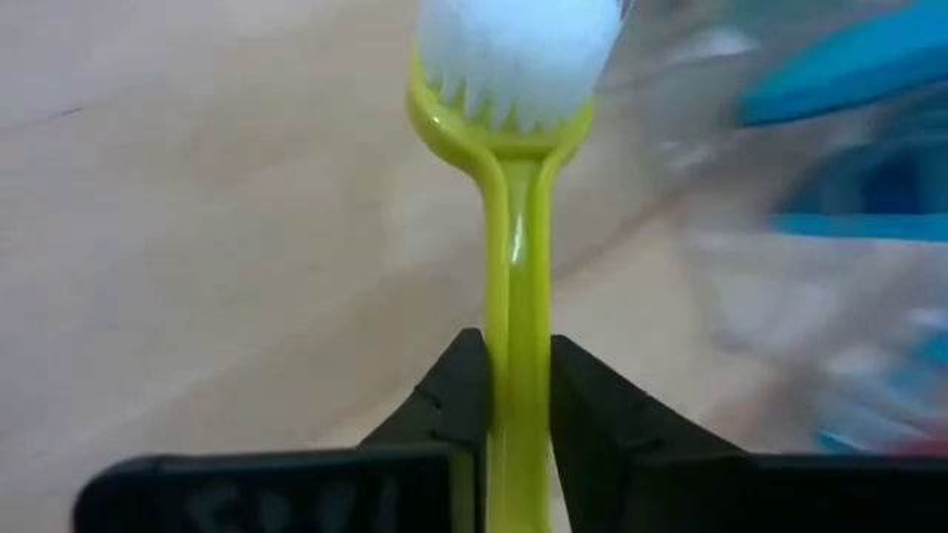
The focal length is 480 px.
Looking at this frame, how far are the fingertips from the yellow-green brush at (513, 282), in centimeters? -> 2.5
